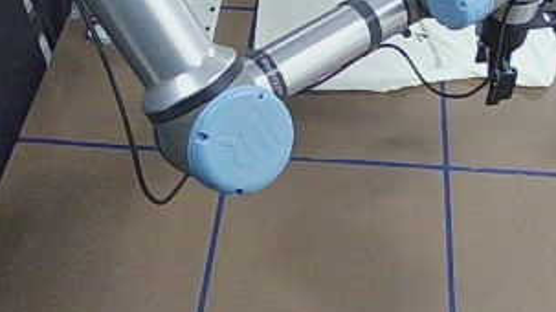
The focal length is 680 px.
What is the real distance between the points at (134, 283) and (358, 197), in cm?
40.4
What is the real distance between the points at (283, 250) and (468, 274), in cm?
30.8
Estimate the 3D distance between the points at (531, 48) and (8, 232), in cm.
106.8
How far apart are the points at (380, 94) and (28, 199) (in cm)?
67.8
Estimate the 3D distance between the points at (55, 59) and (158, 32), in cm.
83.1
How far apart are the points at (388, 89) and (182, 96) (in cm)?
73.0
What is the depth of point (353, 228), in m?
1.158
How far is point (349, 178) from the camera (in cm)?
122.2
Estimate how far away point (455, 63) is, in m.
1.370
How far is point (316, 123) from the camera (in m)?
1.295
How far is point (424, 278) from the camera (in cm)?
110.9
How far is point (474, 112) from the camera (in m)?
1.313
